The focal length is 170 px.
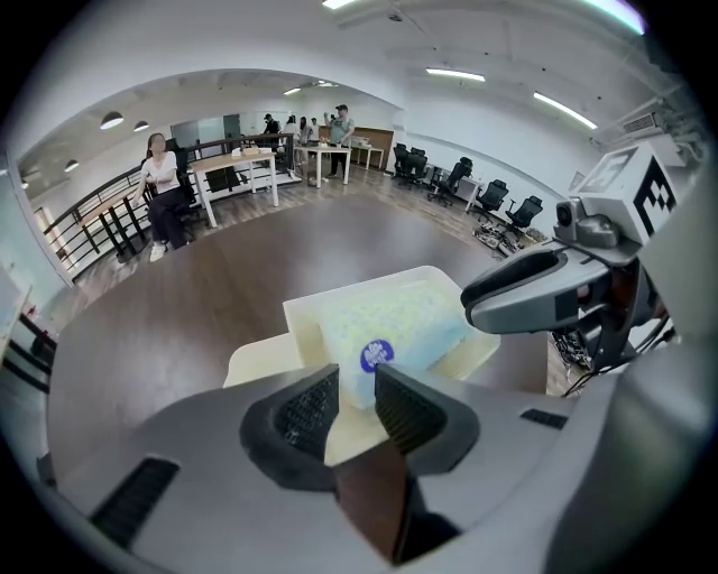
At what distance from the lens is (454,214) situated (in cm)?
325.0

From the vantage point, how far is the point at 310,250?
0.37m

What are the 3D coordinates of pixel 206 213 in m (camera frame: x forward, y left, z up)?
(1.838, 2.153, 1.001)

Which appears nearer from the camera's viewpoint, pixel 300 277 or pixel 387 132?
pixel 300 277

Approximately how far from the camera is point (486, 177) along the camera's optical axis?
332.3 centimetres

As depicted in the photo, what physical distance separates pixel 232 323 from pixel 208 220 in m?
2.50

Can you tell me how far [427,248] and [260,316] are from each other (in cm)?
42.0

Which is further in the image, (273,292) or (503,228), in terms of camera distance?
(503,228)

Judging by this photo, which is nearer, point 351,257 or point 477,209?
point 351,257

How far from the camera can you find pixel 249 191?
2.45 m

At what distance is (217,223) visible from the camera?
5.557ft

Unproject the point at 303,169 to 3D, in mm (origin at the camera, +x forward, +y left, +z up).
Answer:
(3378, 1257, 2625)

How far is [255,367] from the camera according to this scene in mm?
144

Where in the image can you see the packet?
[393,320]

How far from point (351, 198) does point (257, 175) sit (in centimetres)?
341.5

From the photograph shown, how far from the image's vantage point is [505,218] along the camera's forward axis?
11.286 ft

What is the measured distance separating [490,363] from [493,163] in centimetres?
527.3

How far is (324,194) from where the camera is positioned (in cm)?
273.5
